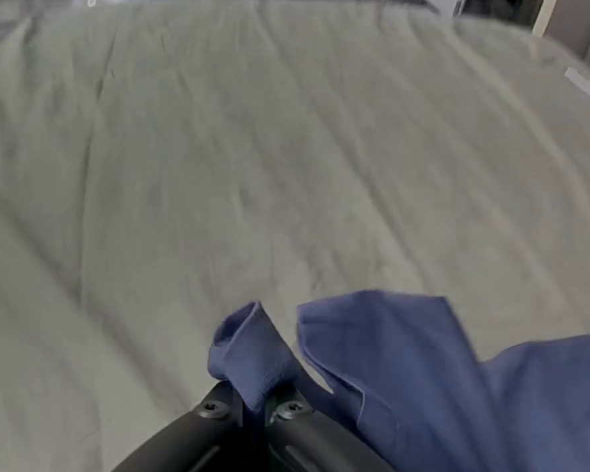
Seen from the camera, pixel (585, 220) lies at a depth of 32.5 cm.
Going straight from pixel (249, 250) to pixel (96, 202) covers 11.7 cm.
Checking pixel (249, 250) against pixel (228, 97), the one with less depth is pixel (249, 250).
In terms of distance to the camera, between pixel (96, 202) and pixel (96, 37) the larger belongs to pixel (96, 37).
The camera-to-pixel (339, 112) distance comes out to 36.4 cm.
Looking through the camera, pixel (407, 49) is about 52.2 cm away.
